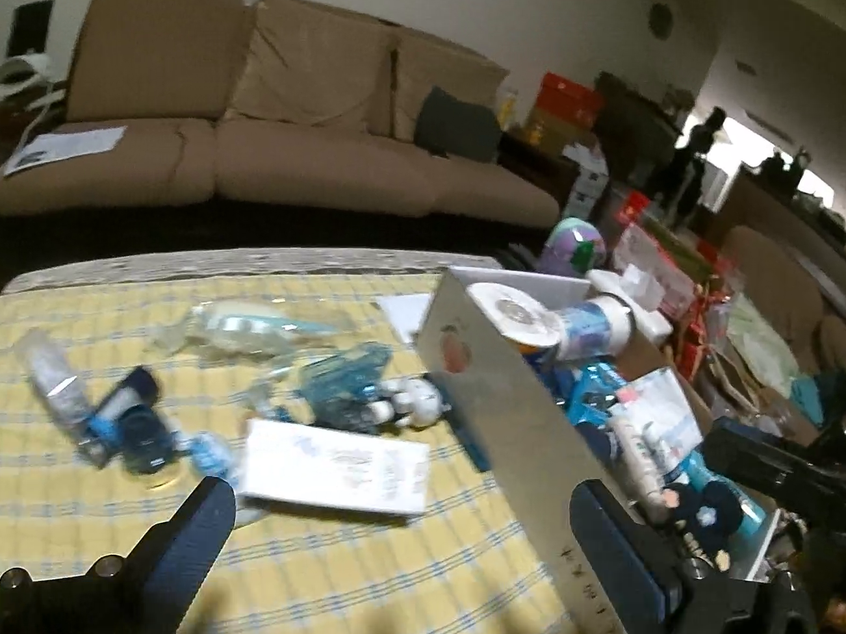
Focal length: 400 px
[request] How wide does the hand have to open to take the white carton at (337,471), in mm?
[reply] 54 mm or so.
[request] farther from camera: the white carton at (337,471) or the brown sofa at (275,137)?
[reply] The brown sofa is further away.
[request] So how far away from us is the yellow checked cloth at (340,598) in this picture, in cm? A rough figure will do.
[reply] The depth is 24 cm.
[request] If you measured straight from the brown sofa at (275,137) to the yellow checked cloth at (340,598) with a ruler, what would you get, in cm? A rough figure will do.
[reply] 113 cm
